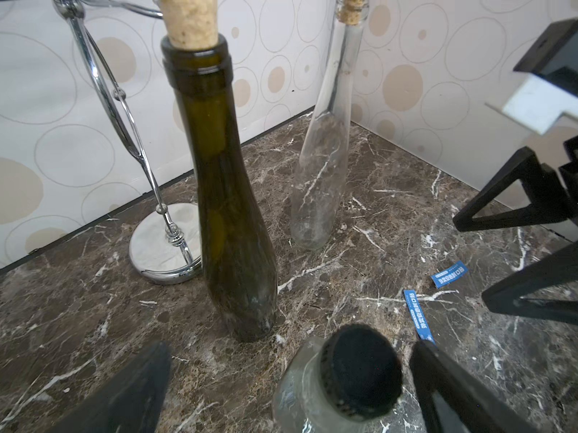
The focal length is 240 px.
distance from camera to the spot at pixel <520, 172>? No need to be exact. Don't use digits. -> One hundred ninety-nine millimetres.
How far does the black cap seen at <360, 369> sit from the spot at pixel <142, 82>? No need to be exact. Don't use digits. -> Five hundred three millimetres.
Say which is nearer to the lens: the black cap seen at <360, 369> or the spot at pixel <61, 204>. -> The black cap seen at <360, 369>.
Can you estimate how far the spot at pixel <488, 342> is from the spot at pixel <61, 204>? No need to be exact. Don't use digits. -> Seven hundred eleven millimetres.
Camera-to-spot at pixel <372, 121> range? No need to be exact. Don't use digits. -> Seven hundred twenty-nine millimetres.
